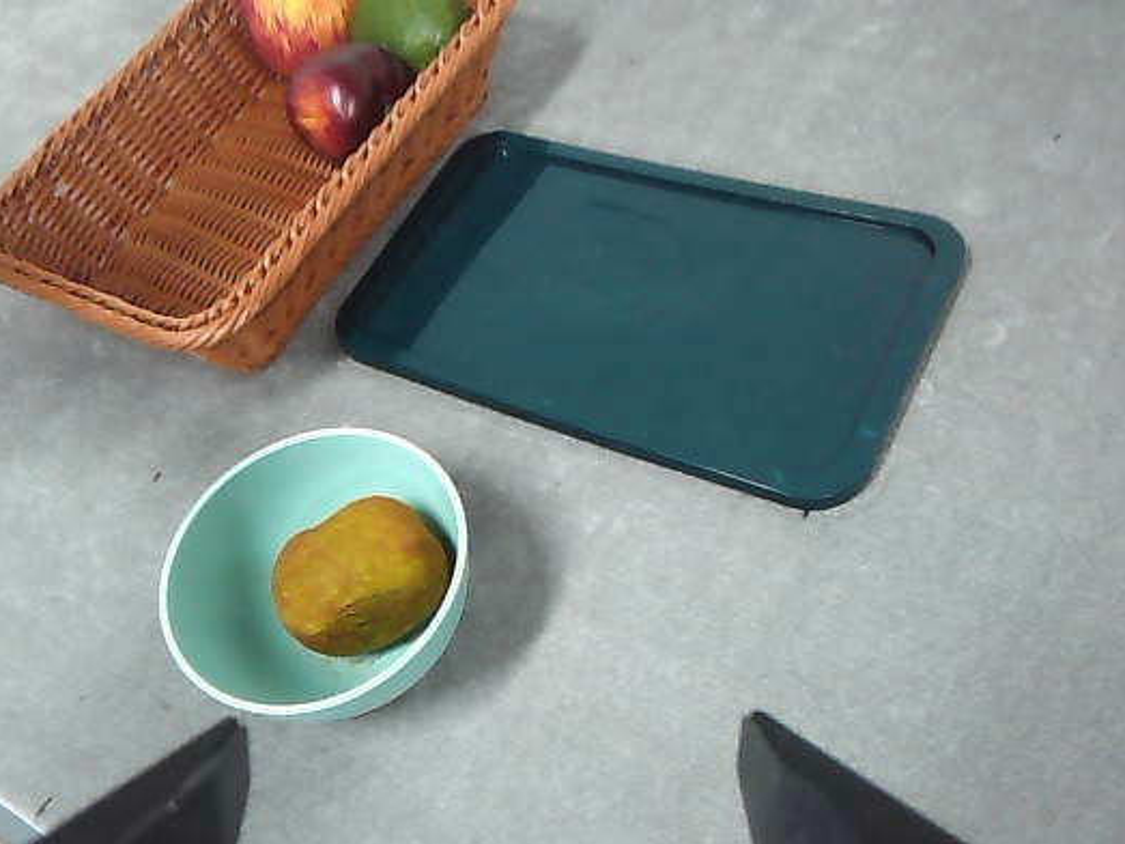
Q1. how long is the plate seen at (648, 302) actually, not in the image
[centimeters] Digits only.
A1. 27

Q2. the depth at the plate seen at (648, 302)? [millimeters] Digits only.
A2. 455

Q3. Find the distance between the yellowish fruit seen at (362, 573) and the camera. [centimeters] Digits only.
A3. 36

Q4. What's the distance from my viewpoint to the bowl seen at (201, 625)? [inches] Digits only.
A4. 15

